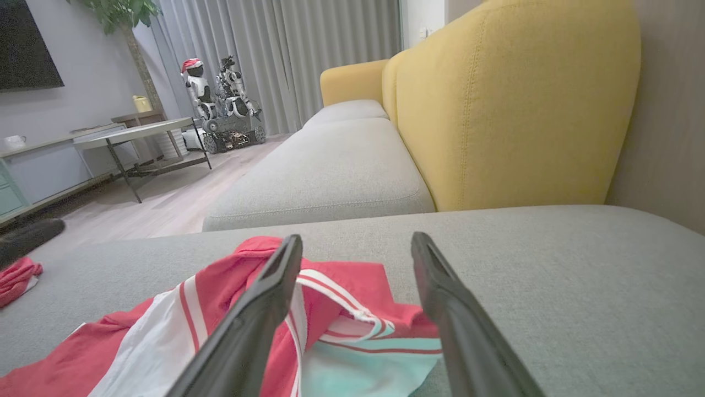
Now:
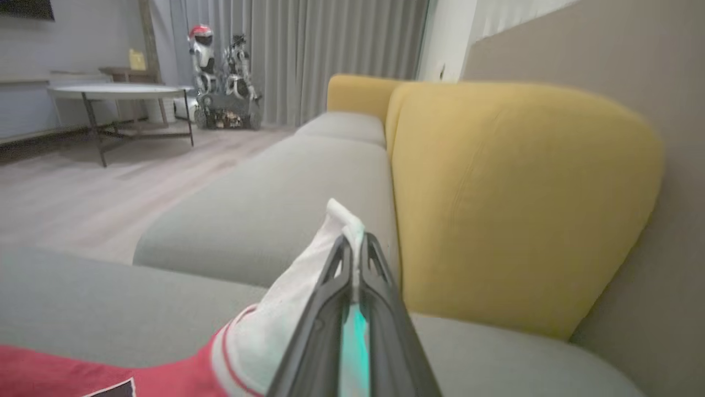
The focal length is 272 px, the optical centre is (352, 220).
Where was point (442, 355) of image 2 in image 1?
[485, 219]
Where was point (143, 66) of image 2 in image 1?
[149, 107]
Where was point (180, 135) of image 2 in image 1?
[198, 161]
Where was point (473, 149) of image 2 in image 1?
[471, 55]
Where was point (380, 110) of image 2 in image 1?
[375, 91]
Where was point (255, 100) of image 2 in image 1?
[256, 115]
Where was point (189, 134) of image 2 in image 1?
[205, 159]
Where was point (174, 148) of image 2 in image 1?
[195, 174]
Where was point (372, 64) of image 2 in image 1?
[357, 56]
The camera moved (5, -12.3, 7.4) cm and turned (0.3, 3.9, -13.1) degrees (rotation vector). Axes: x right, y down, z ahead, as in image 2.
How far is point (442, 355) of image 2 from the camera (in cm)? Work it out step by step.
In image 1: (485, 219)
Lens distortion: small
Corrected for the turn = (485, 219) rotated by (-0.3, -3.9, 13.1) degrees = (460, 248)
Disparity in y = 248 - 355 = -107 px
Pixels from centre = 248 - 220 = 28 px
Depth = (focal length × move down - pixels from centre × move ahead) / disparity = (272 × (-12.3) - 28 × 7.4) / (-107) = (-3345.6 - 207.2) / (-107) = -3552.8 / (-107) = 33.2 cm
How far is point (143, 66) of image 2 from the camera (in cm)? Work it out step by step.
In image 1: (149, 107)
Lens distortion: too large to triangulate
Estimated depth ≈ 249.7 cm
